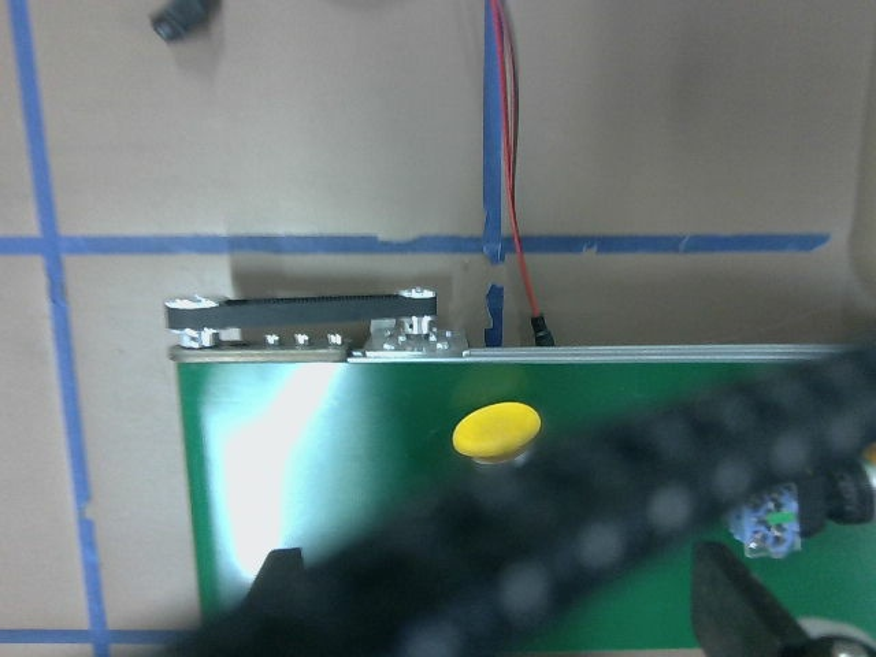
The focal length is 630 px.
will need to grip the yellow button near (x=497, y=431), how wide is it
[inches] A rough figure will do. 1
